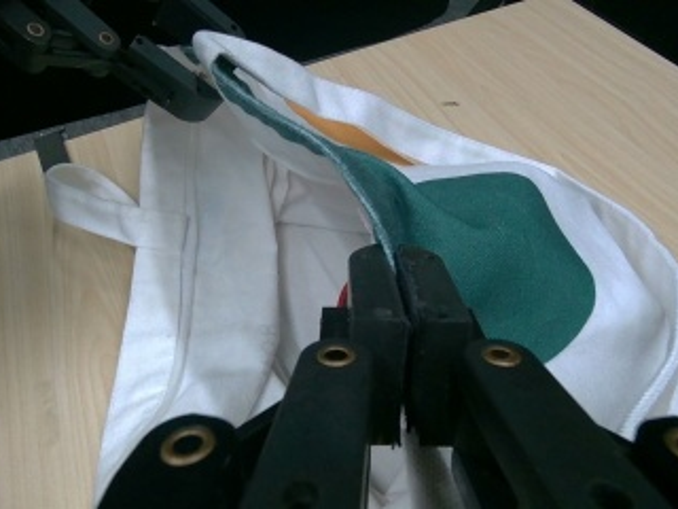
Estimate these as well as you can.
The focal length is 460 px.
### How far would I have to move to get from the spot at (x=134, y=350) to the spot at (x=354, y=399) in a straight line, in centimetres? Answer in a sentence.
The spot at (x=134, y=350) and the spot at (x=354, y=399) sit about 21.6 cm from each other.

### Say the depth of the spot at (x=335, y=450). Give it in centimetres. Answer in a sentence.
The spot at (x=335, y=450) lies at roughly 5.3 cm from the camera.

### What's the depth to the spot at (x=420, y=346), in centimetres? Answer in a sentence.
The camera sees the spot at (x=420, y=346) at a depth of 7.6 cm.

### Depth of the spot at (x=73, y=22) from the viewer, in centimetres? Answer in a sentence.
The z-distance from the camera to the spot at (x=73, y=22) is 17.0 cm.

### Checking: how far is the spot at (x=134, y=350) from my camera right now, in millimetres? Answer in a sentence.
In this image, the depth of the spot at (x=134, y=350) is roughly 244 mm.

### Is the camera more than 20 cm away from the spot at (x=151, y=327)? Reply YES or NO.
YES

